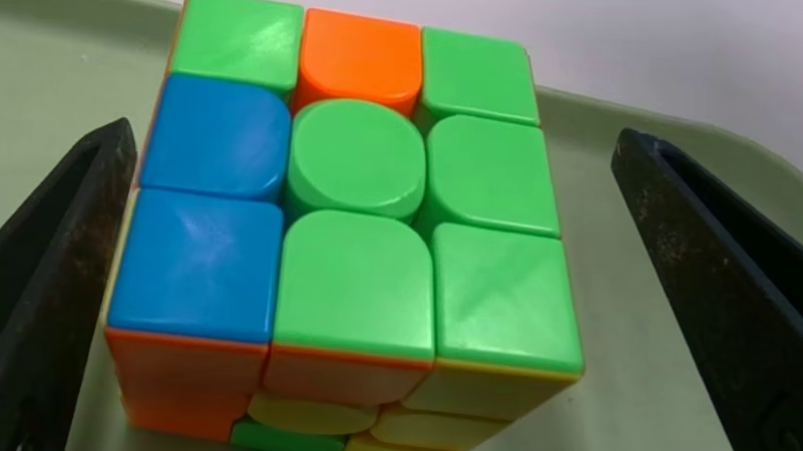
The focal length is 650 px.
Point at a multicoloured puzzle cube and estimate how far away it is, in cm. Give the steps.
Location: (343, 323)
Edges: (132, 201), (567, 280)
Size in the image = √((567 − 132)² + (280 − 201)²) = 442 px
True size ≈ 5.5 cm
Depth = focal length × true size / size in the image = 650 × 5.5 / 442 = 8.1 cm
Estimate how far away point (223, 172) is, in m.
0.083
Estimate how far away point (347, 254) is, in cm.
7.9
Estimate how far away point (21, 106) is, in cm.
15.1
